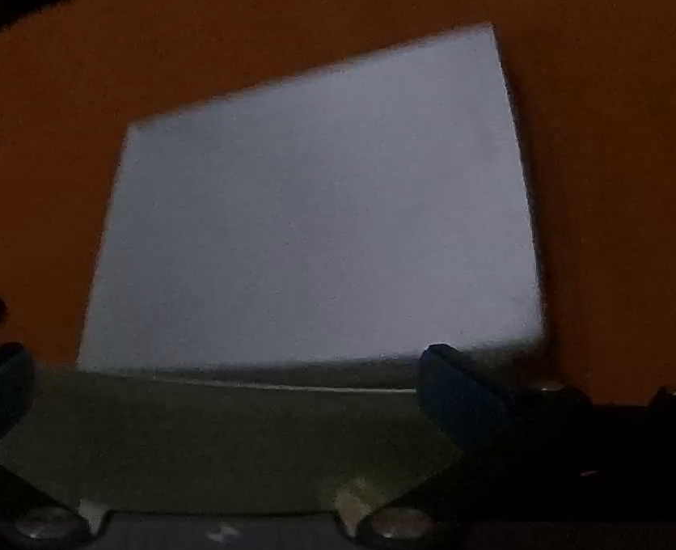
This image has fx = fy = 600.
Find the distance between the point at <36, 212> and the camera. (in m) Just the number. 0.633
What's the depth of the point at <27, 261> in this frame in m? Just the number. 0.605
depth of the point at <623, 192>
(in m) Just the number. 0.383
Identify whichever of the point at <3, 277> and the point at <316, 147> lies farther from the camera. point at <3, 277>
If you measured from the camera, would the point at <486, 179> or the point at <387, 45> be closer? point at <486, 179>
